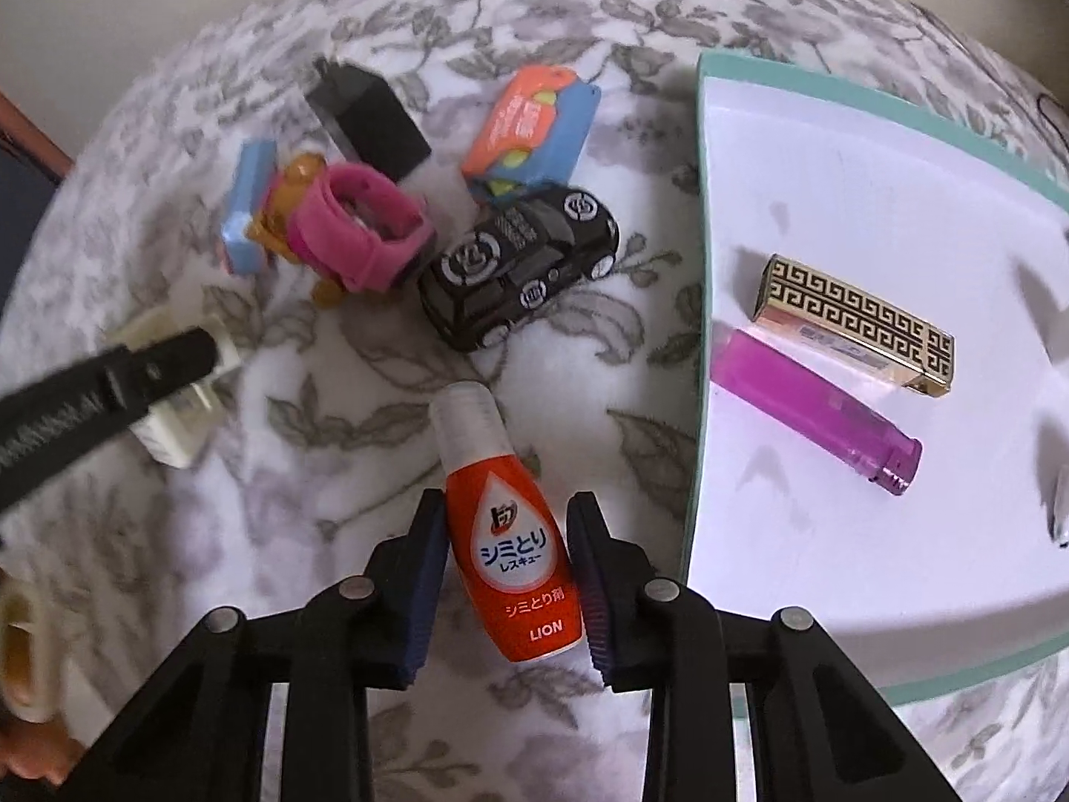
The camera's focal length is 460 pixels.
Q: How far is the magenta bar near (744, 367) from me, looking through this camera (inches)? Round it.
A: roughly 5 inches
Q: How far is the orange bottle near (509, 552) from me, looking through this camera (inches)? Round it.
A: roughly 4 inches
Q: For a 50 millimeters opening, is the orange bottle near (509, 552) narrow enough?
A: yes
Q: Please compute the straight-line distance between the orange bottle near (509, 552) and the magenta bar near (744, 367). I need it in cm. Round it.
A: roughly 9 centimeters
